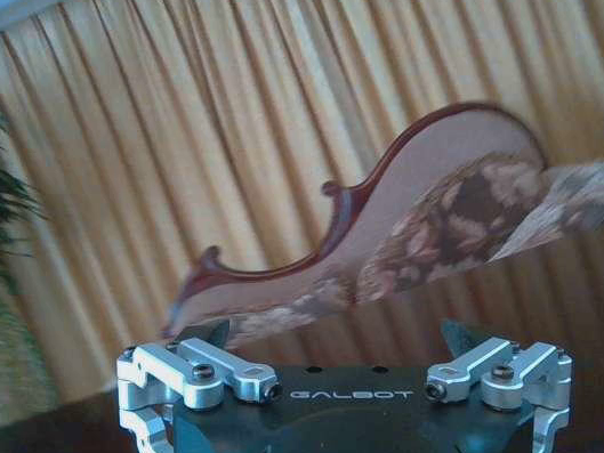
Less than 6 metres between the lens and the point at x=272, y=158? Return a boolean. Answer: true
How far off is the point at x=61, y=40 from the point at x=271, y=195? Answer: 1.39 metres
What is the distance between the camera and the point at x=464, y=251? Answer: 1.44 metres
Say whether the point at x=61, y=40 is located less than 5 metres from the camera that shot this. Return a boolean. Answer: true
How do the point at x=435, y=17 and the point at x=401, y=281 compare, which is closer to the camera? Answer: the point at x=401, y=281
